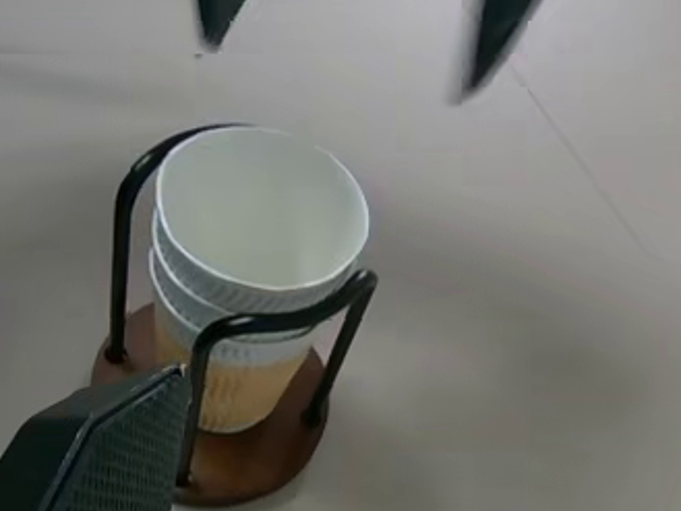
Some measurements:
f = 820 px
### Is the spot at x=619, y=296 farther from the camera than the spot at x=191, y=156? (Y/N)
Y

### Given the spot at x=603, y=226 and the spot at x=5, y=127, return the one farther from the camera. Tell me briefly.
The spot at x=603, y=226, it's more distant.

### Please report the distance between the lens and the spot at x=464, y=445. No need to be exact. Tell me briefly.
It's 39 cm away.

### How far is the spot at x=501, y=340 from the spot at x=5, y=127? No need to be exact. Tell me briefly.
Around 29 cm.

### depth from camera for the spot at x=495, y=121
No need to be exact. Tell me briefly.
I'd say 55 cm.

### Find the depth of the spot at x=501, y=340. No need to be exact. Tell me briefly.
Depth: 44 cm.

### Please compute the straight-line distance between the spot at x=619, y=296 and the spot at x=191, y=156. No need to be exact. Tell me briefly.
The distance is about 30 cm.

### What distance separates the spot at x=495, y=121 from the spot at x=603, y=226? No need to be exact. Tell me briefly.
They're about 10 cm apart.

